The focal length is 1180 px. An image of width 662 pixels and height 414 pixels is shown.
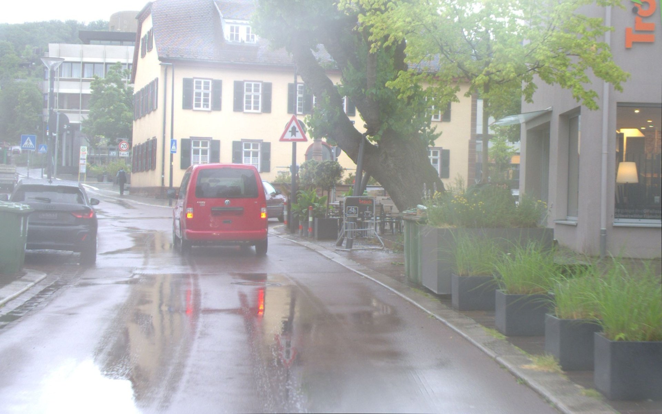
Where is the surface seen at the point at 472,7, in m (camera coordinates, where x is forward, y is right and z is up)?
(14.81, 1.80, 2.44)

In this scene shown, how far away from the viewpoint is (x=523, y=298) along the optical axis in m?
11.4

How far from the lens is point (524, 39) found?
16.2m

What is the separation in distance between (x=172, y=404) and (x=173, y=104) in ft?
173

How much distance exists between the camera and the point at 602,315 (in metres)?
9.19

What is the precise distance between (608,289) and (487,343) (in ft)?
9.23

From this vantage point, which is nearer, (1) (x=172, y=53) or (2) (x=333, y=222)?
(2) (x=333, y=222)

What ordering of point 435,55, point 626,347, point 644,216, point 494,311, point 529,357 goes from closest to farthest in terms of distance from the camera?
point 626,347 → point 529,357 → point 494,311 → point 435,55 → point 644,216

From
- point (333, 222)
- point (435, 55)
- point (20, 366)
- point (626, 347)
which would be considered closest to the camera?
point (626, 347)

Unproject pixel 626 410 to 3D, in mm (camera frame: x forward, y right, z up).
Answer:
(7728, 1946, -1349)

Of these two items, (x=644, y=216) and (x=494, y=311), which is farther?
(x=644, y=216)

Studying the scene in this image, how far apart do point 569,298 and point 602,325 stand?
1.20 metres

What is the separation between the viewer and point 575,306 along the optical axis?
367 inches

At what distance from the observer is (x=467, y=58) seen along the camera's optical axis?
599 inches

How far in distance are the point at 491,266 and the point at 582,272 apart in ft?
14.2

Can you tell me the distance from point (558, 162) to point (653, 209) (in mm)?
3391

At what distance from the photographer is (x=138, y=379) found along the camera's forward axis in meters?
9.09

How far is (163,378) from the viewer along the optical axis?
30.8 feet

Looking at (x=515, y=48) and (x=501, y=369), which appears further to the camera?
(x=515, y=48)

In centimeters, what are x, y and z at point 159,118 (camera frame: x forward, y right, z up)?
(6406, -919, 452)

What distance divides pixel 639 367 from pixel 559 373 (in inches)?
55.0

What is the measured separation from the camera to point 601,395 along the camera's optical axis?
8203mm

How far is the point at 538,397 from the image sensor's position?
27.6 ft
